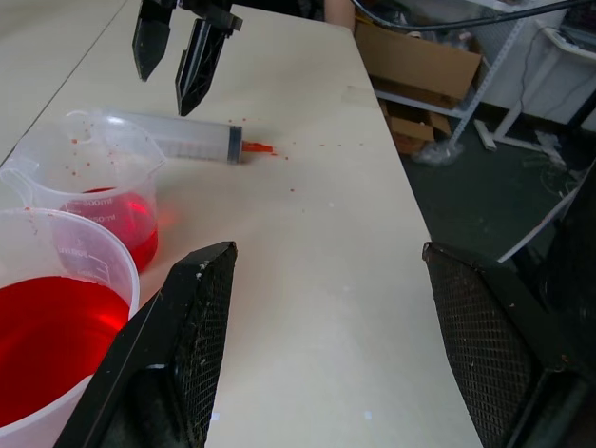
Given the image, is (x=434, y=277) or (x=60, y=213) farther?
(x=60, y=213)

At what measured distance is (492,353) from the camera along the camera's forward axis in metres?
0.069

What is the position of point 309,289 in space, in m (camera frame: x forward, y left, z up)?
(0.293, -0.009, -0.052)

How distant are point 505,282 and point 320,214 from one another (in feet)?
0.937

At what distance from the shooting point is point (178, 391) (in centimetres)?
6.0

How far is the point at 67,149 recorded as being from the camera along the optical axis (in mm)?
250

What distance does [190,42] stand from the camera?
26.7 centimetres

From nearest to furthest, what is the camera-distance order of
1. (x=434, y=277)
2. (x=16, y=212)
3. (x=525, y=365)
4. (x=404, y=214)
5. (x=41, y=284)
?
(x=525, y=365)
(x=434, y=277)
(x=16, y=212)
(x=41, y=284)
(x=404, y=214)

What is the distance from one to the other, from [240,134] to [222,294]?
0.295m

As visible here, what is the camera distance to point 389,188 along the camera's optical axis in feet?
1.343

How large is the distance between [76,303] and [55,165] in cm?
10.1

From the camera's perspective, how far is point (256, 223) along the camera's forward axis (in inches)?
12.99

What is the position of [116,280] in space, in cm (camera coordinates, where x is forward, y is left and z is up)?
(18.7, 9.2, -2.9)

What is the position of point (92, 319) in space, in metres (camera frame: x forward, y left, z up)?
(0.210, 0.117, -0.054)

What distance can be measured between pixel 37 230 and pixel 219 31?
183 millimetres

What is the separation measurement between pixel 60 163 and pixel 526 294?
0.903ft

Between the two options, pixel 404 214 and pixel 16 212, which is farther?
pixel 404 214

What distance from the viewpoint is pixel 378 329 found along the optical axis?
0.925 ft

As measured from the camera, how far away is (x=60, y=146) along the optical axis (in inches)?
9.66

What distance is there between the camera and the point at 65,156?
25.0 cm

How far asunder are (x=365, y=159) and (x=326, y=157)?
0.161 feet

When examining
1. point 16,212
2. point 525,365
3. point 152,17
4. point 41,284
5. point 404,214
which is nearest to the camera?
point 525,365

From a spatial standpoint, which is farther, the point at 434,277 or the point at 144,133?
the point at 144,133
